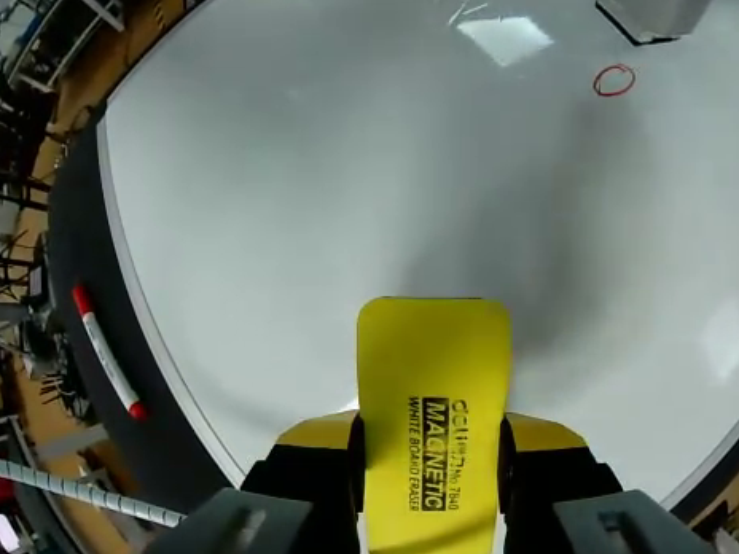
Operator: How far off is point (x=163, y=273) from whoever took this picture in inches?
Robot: Approximately 8.1 inches
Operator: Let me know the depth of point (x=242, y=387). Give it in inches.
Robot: Approximately 7.3 inches
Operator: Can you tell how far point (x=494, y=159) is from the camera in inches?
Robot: Approximately 6.3 inches
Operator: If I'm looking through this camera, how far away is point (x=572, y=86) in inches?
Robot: Approximately 5.9 inches
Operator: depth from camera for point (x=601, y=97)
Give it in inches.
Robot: Approximately 5.7 inches
